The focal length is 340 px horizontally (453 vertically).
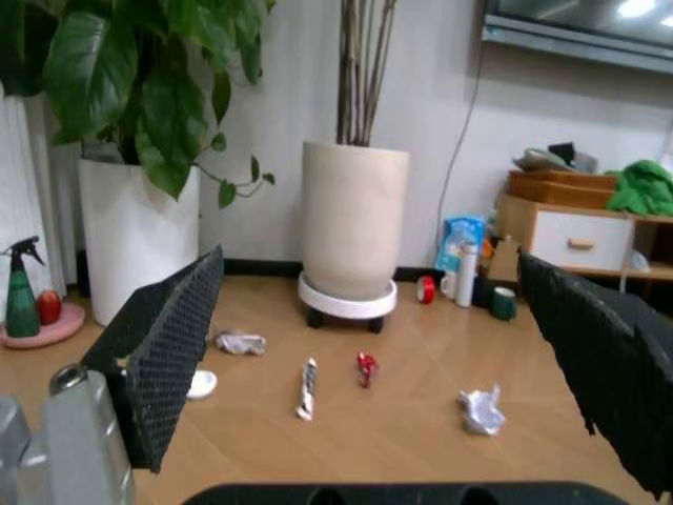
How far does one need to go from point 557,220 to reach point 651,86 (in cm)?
92.8

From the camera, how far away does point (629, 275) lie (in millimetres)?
1578

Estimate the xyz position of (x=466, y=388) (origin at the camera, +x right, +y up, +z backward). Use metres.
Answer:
(0.405, -0.307, -1.027)

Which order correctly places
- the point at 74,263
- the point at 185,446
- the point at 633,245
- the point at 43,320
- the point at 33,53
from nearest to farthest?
the point at 185,446, the point at 33,53, the point at 43,320, the point at 74,263, the point at 633,245

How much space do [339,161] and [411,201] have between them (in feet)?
2.37

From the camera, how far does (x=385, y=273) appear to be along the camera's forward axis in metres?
1.24

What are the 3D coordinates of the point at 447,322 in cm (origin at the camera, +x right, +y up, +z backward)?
(47.5, -21.2, -140.7)

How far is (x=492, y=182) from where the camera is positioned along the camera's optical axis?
1771 millimetres

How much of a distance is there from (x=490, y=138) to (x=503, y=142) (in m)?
0.07

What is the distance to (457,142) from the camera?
5.600 ft

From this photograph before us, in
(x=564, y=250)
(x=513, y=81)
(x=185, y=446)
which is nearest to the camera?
(x=185, y=446)

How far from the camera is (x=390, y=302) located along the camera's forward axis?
1.28 metres

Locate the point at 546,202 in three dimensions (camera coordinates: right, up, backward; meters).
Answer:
(0.966, 0.177, -1.521)

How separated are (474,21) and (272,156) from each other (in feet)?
3.54

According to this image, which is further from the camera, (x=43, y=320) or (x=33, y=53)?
(x=43, y=320)

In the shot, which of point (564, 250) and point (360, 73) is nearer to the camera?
point (360, 73)

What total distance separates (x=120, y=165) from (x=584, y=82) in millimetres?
2134

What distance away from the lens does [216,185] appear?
1.58 meters

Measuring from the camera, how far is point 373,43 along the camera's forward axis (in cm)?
150.8

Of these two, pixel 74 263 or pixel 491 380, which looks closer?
pixel 491 380

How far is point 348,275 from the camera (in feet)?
3.92

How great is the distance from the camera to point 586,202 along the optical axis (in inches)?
60.75

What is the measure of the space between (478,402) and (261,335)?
27.89 inches
